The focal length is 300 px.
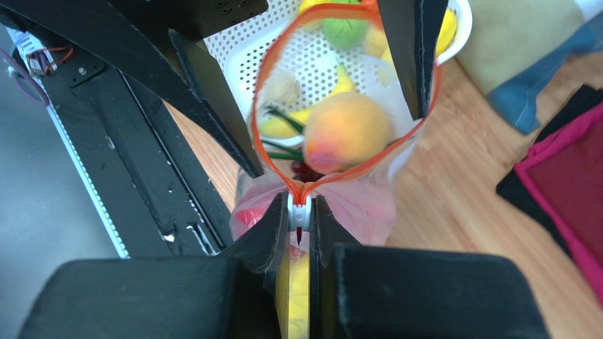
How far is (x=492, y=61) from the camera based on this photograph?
16.25 inches

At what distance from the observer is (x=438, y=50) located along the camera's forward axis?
0.396 metres

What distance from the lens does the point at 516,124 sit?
0.438 metres

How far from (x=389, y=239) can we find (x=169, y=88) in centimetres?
37.8

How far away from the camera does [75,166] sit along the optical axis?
1.560 feet

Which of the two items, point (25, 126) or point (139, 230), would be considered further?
point (25, 126)

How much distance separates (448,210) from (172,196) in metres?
0.403

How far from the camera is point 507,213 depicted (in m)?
0.421

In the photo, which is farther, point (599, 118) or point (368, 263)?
point (599, 118)

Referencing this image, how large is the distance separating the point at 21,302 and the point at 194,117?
519 millimetres

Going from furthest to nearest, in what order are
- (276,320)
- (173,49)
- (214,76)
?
(214,76)
(173,49)
(276,320)

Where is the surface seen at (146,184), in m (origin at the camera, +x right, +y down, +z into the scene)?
(-0.231, 0.025, 0.462)

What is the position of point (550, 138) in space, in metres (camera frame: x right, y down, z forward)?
(0.345, -0.041, 0.410)

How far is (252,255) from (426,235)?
39.9 cm

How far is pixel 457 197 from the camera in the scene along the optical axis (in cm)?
43.1

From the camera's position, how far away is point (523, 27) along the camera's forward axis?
0.374m

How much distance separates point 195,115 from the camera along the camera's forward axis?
0.127 metres

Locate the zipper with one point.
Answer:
(255, 123)
